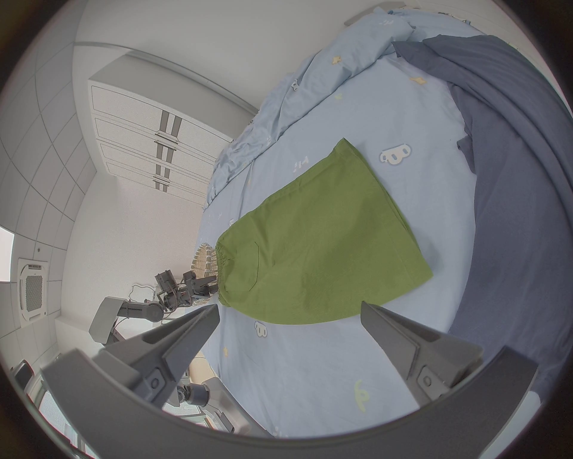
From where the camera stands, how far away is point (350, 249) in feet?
0.66

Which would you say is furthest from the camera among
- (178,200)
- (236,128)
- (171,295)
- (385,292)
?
(178,200)

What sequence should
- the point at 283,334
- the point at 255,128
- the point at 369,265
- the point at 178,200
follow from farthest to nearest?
the point at 178,200
the point at 255,128
the point at 283,334
the point at 369,265

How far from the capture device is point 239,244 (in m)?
0.44

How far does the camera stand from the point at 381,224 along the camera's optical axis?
0.19 meters

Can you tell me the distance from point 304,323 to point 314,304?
0.04 m

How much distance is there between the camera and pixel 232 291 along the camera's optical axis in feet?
1.24

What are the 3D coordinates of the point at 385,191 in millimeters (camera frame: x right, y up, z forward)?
(142, 55, 194)

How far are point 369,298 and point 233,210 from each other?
62.2 centimetres

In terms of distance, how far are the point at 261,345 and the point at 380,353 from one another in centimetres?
25.7

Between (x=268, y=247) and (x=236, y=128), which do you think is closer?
(x=268, y=247)

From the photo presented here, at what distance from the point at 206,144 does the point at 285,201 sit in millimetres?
1333

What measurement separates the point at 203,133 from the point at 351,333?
153.5 cm

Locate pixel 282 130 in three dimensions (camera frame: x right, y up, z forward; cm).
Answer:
(-1.2, 36.0, 50.2)

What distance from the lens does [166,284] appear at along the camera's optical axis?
0.39 m

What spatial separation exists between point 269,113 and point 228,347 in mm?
879

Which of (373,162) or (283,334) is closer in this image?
(373,162)

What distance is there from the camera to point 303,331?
234 mm

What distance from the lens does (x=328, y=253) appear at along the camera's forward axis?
217 millimetres

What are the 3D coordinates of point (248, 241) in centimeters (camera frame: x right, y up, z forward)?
(-10.1, -3.2, 41.1)

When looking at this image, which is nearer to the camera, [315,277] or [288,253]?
[315,277]

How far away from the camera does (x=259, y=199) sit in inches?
19.38

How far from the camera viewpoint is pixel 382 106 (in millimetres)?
224
